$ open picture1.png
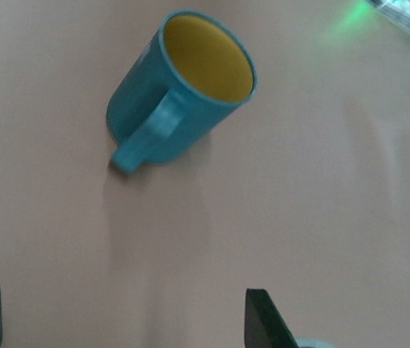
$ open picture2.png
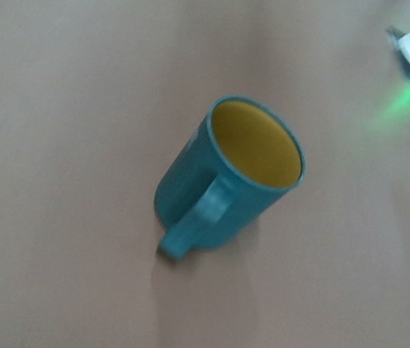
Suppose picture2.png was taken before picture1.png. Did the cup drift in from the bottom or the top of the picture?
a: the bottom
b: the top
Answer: a
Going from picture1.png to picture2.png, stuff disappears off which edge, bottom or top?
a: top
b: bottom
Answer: b
